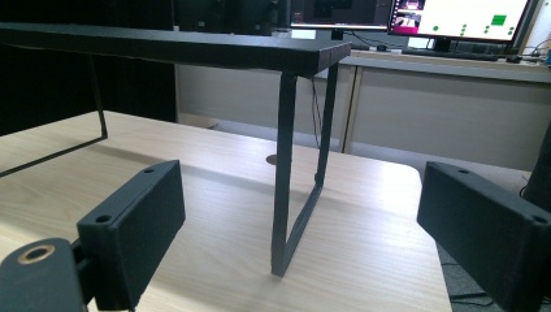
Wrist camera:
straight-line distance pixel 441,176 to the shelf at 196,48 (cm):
18.7
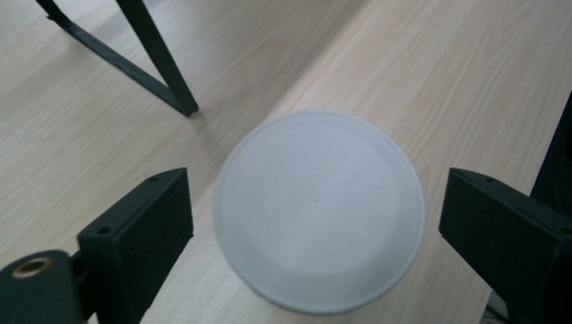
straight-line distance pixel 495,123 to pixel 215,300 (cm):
34.5
